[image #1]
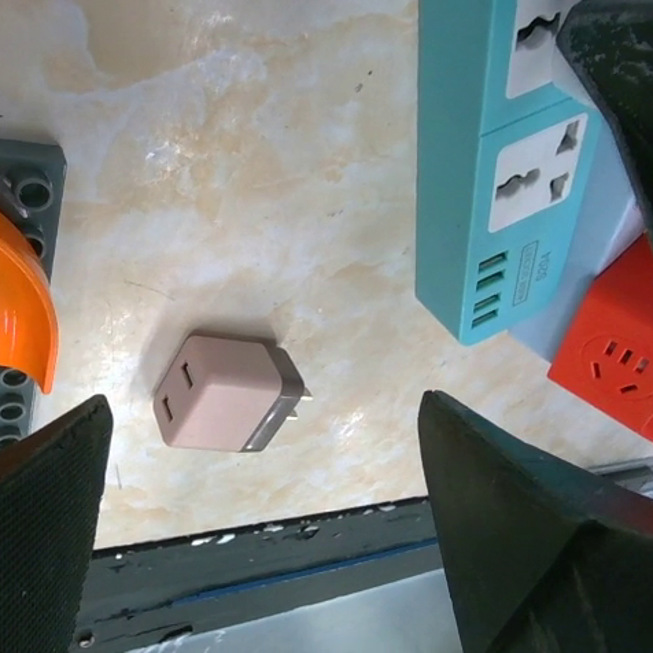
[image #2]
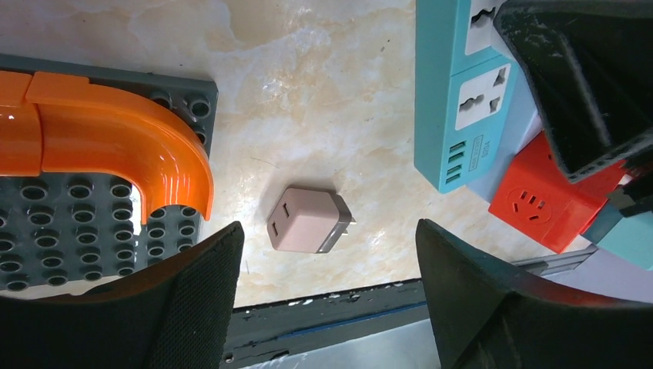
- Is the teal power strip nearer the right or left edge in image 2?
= right
